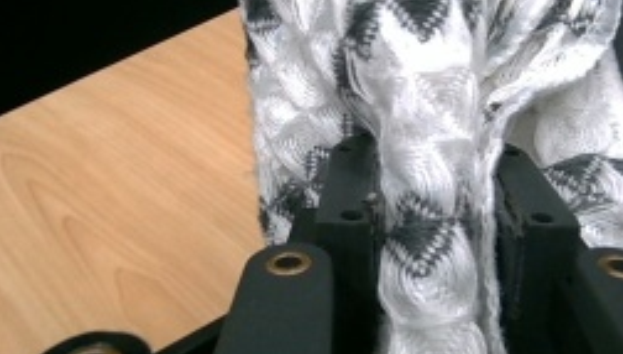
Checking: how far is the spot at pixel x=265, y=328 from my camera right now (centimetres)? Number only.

6.3

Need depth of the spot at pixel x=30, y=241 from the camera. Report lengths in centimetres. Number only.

33.4

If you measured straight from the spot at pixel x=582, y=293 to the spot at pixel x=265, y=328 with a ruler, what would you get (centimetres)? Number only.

4.1

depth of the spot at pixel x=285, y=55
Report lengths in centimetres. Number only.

11.4

